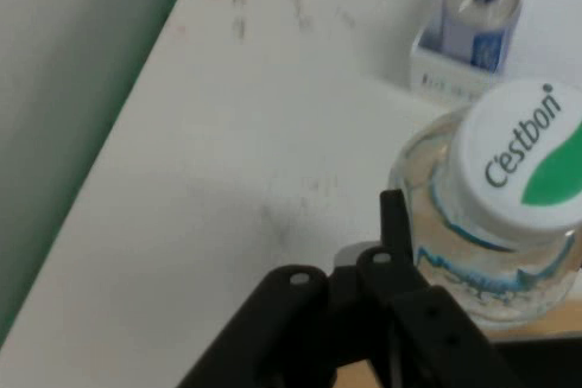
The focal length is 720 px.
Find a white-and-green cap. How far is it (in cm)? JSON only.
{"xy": [535, 163], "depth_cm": 14.4}
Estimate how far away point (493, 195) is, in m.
0.142
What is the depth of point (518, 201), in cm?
14.1
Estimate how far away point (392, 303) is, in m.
0.120
